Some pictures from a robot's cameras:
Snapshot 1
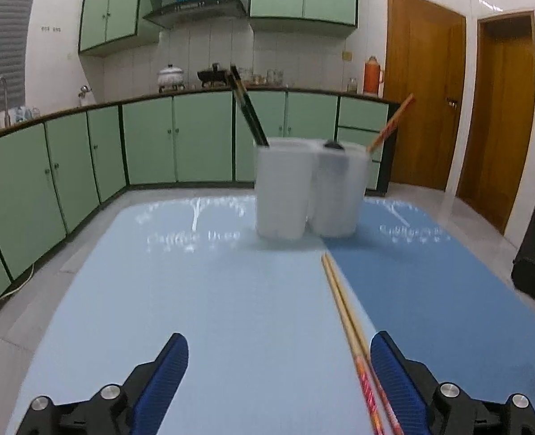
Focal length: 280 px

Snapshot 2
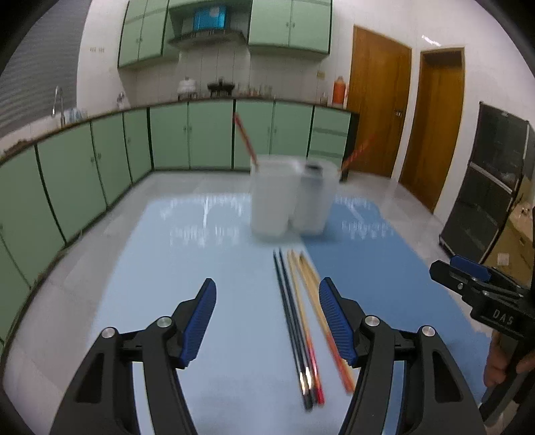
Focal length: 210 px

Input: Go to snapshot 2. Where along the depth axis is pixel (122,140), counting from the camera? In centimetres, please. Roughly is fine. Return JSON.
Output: {"value_cm": 134}
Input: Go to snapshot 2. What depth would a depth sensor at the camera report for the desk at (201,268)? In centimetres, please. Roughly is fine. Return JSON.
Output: {"value_cm": 29}
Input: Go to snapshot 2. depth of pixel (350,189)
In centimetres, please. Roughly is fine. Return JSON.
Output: {"value_cm": 197}
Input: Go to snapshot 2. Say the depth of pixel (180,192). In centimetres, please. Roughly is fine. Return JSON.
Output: {"value_cm": 163}
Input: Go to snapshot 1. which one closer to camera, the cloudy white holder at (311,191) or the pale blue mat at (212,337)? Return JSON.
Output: {"value": "pale blue mat"}
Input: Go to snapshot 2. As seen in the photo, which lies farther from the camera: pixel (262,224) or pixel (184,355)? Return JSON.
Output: {"value": "pixel (262,224)"}
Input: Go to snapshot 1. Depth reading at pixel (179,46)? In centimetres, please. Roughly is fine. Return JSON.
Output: {"value_cm": 212}
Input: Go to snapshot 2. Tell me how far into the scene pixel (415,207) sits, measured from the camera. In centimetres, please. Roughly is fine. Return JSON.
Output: {"value_cm": 182}
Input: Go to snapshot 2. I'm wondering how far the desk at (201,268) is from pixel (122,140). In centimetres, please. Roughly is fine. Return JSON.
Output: {"value_cm": 178}
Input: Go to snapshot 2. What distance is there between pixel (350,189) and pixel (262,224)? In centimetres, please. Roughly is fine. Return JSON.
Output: {"value_cm": 187}
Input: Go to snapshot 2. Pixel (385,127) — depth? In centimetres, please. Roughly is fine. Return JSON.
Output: {"value_cm": 214}
